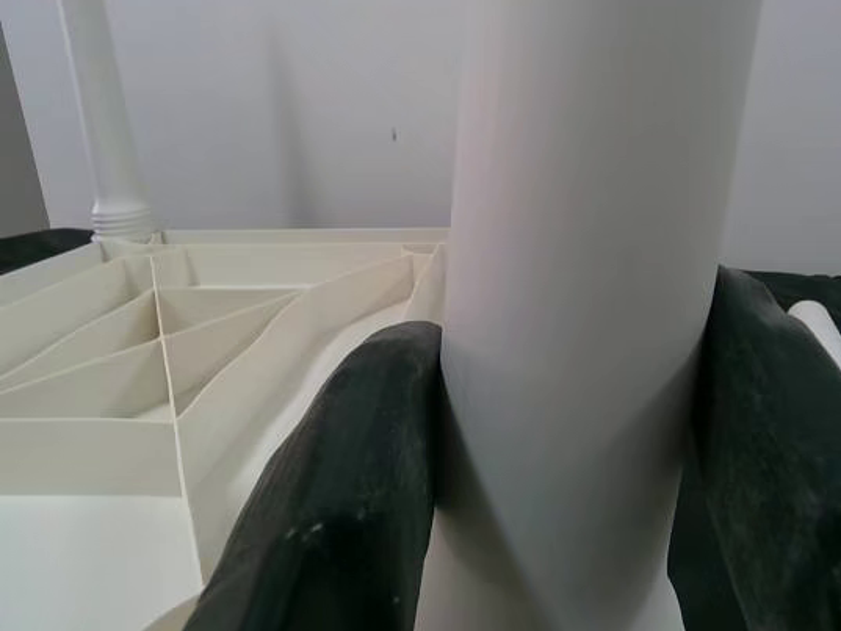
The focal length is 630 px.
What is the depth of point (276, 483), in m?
0.061
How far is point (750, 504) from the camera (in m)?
0.065
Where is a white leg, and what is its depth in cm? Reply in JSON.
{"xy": [614, 22], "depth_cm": 6.4}
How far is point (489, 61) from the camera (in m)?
0.071
